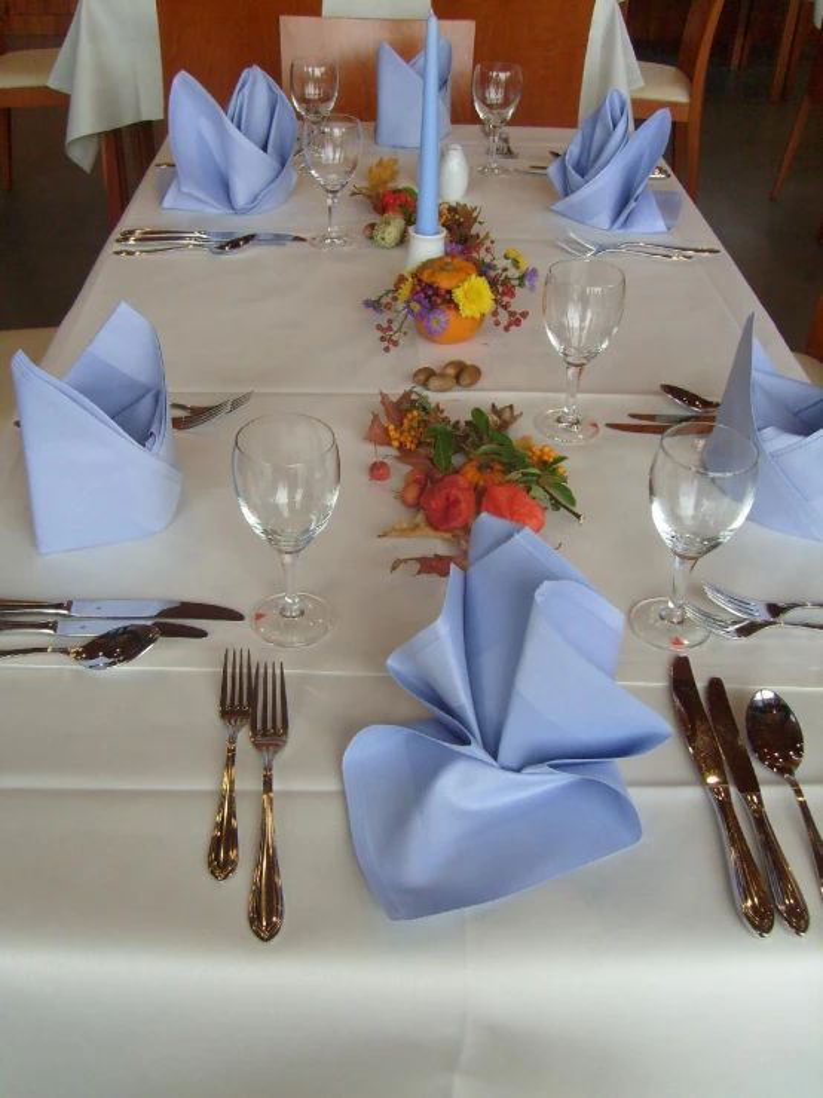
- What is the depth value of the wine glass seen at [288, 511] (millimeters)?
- 1044 millimeters
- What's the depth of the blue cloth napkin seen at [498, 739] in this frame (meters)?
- 0.947 meters
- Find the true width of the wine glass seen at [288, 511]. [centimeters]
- 6.0 centimeters
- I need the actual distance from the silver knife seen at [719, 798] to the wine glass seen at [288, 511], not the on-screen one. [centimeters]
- 33.7 centimeters
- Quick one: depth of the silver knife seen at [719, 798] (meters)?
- 0.945 meters
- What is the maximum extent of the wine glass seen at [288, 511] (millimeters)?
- 156 millimeters
